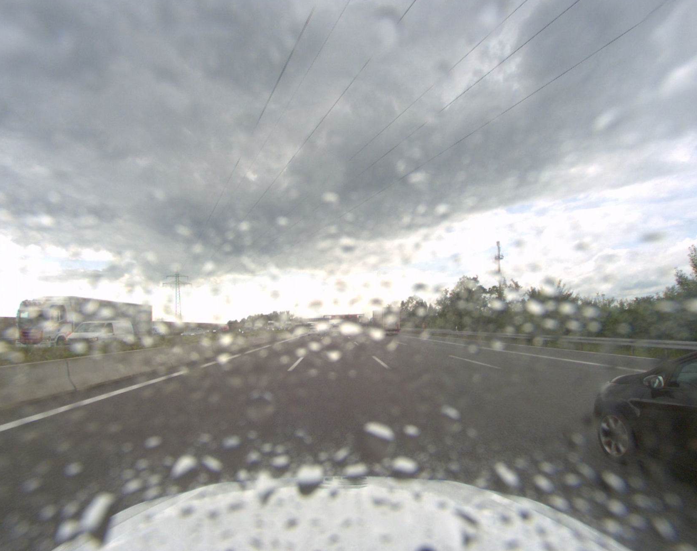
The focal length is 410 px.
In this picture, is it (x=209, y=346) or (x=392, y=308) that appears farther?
(x=392, y=308)

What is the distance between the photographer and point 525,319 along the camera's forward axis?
1427 inches

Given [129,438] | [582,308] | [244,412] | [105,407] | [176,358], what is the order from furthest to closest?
1. [582,308]
2. [176,358]
3. [105,407]
4. [244,412]
5. [129,438]

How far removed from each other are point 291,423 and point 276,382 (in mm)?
4757

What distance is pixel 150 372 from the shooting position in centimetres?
1338

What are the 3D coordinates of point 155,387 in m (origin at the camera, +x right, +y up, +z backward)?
(-4.96, -2.83, -9.93)

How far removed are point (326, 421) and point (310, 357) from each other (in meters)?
13.2

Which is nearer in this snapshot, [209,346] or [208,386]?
[208,386]

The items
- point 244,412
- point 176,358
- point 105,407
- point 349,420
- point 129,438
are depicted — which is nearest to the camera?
point 129,438

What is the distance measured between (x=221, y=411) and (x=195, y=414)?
448 millimetres

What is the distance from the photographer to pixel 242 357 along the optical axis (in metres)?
20.1

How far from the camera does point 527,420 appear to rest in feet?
20.6

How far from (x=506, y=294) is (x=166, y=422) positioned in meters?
69.9

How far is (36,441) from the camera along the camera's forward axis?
515cm

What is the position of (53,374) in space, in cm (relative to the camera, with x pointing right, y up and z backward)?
(-687, -226, -892)

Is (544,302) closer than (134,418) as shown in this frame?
No

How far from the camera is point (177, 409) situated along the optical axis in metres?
7.15

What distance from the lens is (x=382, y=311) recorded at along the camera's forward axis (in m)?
56.0

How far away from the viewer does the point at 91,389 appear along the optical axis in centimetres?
954

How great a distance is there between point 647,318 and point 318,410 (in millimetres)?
27283

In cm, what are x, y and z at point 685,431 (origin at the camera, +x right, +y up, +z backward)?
(294, -135, -359)

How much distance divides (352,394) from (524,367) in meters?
7.85

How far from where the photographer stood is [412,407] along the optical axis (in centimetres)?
730
